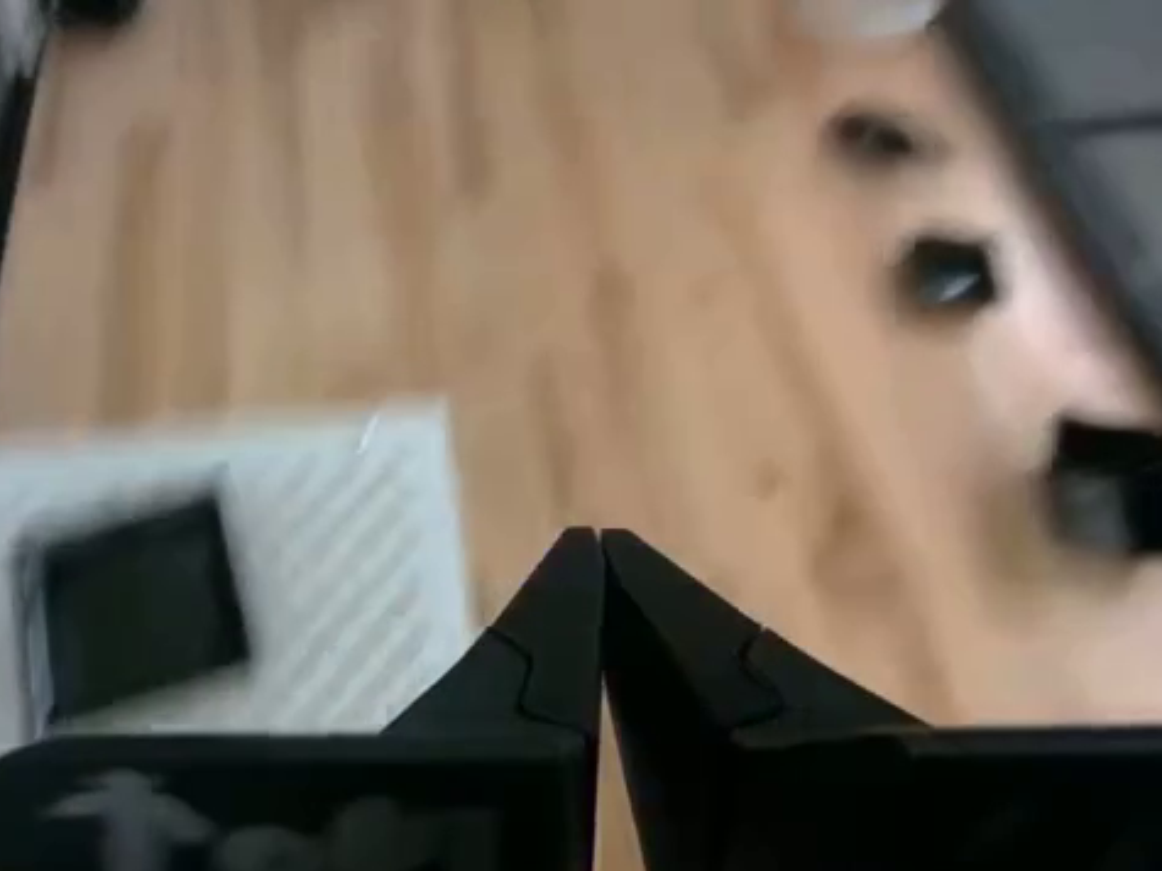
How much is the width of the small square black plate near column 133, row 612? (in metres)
0.064 metres
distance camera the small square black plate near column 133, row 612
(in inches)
9.5 inches
